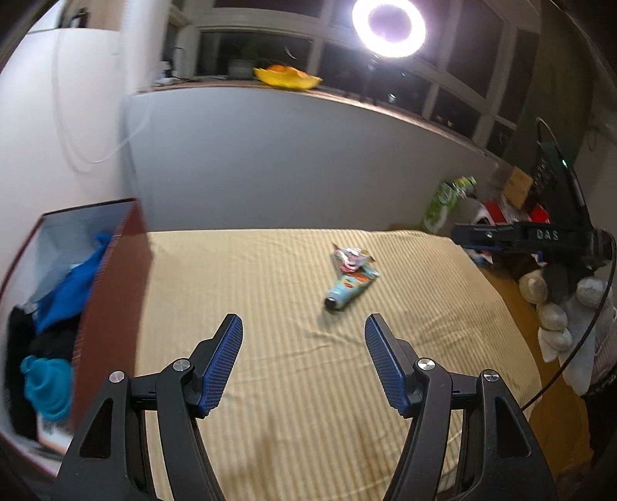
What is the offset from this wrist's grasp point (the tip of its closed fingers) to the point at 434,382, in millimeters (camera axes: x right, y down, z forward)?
(44, 8, -68)

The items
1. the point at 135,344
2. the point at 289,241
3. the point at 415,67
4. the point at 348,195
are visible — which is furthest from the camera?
the point at 415,67

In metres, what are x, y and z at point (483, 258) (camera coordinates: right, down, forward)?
(0.811, 0.018, 0.851)

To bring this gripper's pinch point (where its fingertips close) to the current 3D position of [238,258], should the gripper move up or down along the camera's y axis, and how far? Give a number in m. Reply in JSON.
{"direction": "up", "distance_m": 0.029}

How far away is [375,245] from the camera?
1.328 feet

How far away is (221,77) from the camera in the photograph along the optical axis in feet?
3.00

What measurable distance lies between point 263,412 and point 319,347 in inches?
3.78

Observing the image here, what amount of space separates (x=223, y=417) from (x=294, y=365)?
9.1 centimetres

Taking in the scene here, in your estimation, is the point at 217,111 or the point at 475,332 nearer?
the point at 475,332

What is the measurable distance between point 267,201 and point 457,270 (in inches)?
22.75

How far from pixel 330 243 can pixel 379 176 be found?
51.2 cm

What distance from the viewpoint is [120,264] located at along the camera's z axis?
0.18 metres

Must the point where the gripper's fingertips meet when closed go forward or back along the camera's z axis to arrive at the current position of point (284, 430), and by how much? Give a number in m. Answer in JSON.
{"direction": "forward", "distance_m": 0.043}

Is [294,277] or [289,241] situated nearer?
[294,277]

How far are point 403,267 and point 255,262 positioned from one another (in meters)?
0.24

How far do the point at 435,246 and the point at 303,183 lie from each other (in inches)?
17.61

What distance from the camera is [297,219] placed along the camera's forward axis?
0.82 m

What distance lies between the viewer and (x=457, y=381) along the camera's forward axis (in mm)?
66

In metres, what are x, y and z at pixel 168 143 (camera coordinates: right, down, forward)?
(-0.376, -0.307, 0.524)

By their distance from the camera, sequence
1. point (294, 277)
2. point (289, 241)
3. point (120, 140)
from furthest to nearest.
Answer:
point (120, 140)
point (289, 241)
point (294, 277)

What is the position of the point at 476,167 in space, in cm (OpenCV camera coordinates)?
(77.8, -39.7, 81.5)

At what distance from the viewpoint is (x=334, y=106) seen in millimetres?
568

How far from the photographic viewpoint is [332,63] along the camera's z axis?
1016mm

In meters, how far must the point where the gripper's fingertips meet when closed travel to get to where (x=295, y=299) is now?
0.16

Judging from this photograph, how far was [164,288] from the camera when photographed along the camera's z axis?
0.26 m

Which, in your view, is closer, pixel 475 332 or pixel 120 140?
pixel 475 332

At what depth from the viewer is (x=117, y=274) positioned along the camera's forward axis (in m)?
0.17
